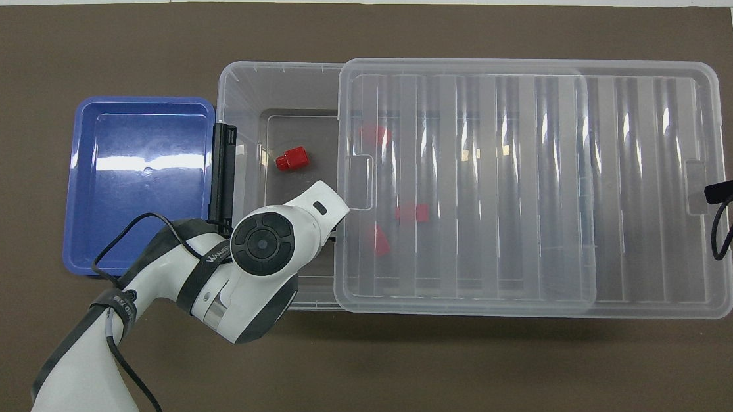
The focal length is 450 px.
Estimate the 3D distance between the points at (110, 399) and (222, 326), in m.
0.149
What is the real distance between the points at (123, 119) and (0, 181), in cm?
26.0
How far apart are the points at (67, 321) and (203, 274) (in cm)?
49.1
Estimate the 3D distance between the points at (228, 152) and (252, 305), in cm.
27.9
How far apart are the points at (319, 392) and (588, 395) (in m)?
0.486
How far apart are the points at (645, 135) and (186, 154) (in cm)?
78.6
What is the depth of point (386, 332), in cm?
82.9
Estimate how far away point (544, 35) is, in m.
0.889
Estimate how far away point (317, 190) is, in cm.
63.6
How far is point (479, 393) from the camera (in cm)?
81.5
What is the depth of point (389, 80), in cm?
70.1
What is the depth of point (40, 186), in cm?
86.0
